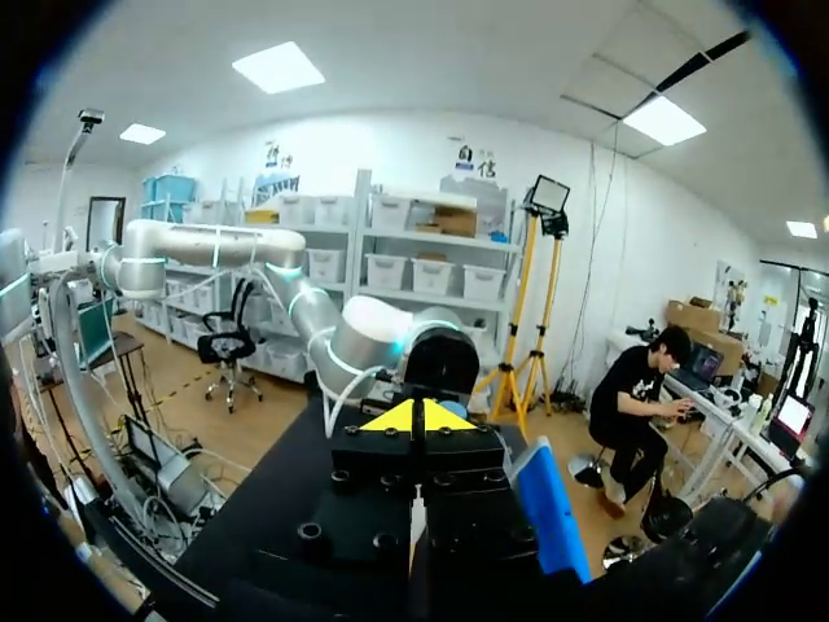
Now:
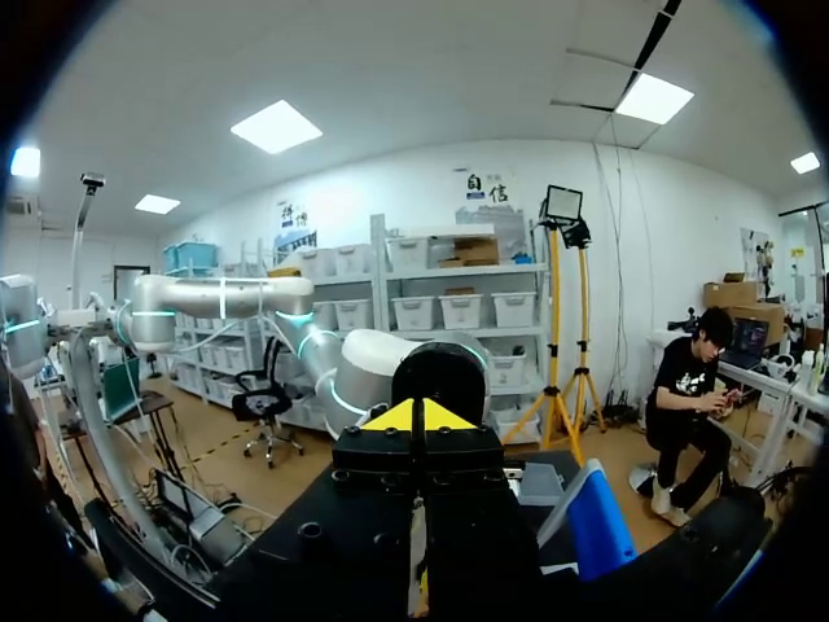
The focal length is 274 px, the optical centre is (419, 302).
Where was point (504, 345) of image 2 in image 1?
[467, 315]
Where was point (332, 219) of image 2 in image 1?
[317, 166]
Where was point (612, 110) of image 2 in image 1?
[619, 119]
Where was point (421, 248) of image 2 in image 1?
[403, 209]
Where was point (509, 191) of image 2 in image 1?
[498, 168]
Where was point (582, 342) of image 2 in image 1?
[541, 327]
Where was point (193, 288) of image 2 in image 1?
[187, 235]
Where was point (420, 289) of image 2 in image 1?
[394, 248]
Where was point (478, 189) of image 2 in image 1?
[468, 161]
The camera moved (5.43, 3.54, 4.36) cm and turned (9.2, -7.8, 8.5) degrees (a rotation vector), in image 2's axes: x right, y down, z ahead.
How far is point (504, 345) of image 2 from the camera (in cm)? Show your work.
In image 1: (467, 315)
Lens distortion: small
With the camera's turn undone = (467, 315) rotated by (-9.2, 7.8, -8.5) degrees = (513, 350)
Shift in x = 513 - 504 = 9 px, too small to triangulate
Depth ≈ 212.2 cm
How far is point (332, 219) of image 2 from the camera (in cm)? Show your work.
In image 1: (317, 166)
Lens distortion: too large to triangulate
Depth ≈ 253.3 cm
